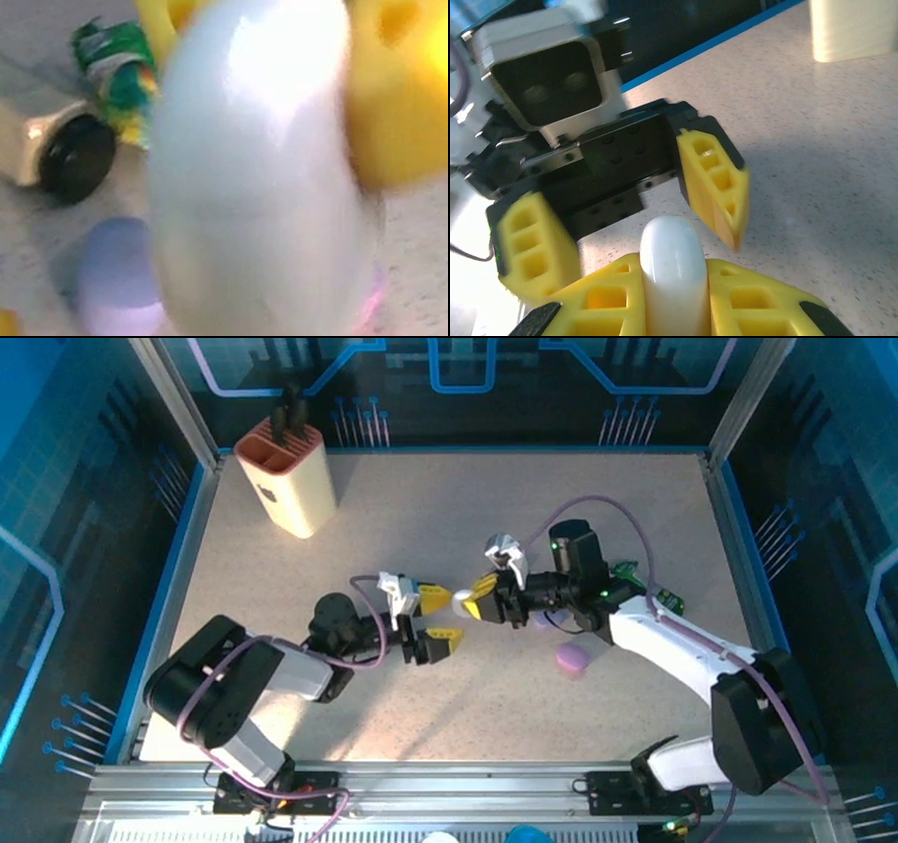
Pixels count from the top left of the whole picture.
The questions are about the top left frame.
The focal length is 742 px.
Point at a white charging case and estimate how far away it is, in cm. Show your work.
Position in the image: (253, 202)
Opposite edges: (148, 189), (350, 166)
Span in pixels = √((350 - 148)² + (189 - 166)²) = 203 px
True span ≈ 2.2 cm
Depth = focal length × true span / span in pixels = 742 × 2.2 / 203 = 8.0 cm
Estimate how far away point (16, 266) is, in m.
0.325
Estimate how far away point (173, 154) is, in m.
0.075
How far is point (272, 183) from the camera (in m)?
0.073
